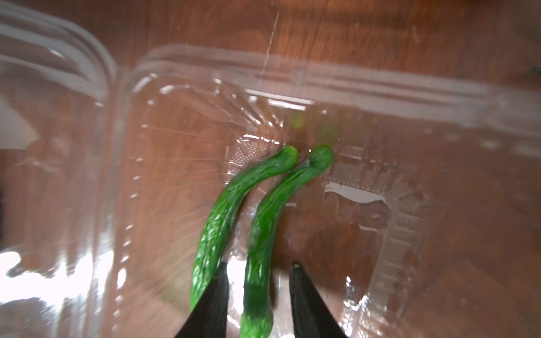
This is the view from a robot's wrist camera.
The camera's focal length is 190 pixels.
Input: How far is the spot at [219, 226] from where the picture was taken? Reply in plain English.
Output: Its depth is about 10.4 centimeters.
Input: When you look at this picture and think about how far things are from the camera, which would you say is nearer, the spot at [201, 226] or the spot at [54, 318]? Reply in plain English.
Output: The spot at [201, 226] is closer.
Input: From the camera's point of view, is the spot at [217, 278] more than 4 centimeters away? Answer yes or no.
Output: yes
Input: Could you estimate how far the spot at [215, 255] is from the camera? Reply in plain English.
Output: Estimated at 10.5 centimeters.
Input: How far away from the viewer does the spot at [151, 275] sit? Reply in plain English.
Output: Maybe 12.6 centimeters.
Input: What depth does the camera see the spot at [42, 241] at? Reply in plain English.
Output: Estimated at 14.9 centimeters.
